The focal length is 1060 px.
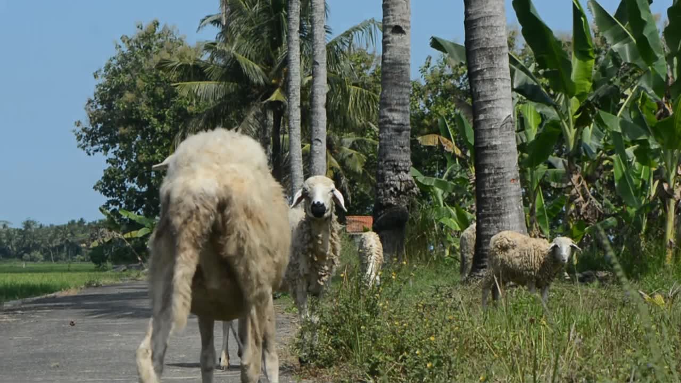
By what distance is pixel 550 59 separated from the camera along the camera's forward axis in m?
15.1

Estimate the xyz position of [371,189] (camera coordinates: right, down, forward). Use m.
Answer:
(1.64, -0.13, 55.78)

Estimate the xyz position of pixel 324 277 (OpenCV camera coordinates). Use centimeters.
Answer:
(-15, 82, 1005)

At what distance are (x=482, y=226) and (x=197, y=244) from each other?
23.8ft

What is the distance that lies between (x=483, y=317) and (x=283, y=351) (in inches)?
101

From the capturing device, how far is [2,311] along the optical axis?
18.9 m

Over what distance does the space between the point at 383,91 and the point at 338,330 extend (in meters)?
8.81

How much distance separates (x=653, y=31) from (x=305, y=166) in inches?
1317

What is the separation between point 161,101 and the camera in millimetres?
59719

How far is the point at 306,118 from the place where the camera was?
1759 inches

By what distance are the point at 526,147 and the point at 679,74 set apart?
2.56 m

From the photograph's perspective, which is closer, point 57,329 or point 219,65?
point 57,329

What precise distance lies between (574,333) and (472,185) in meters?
16.5

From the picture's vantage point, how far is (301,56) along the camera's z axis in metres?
41.2

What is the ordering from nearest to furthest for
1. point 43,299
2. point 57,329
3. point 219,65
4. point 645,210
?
point 57,329 → point 645,210 → point 43,299 → point 219,65

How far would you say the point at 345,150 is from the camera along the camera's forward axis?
52781 mm

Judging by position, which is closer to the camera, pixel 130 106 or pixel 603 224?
pixel 603 224

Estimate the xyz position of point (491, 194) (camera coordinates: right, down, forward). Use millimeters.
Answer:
(1744, 34, 12203)

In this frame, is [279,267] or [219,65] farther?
[219,65]

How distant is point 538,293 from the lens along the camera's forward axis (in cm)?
1045

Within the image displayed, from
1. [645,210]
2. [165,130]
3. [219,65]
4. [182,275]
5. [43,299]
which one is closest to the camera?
[182,275]

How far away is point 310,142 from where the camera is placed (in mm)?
23562

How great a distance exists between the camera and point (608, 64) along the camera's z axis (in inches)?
728
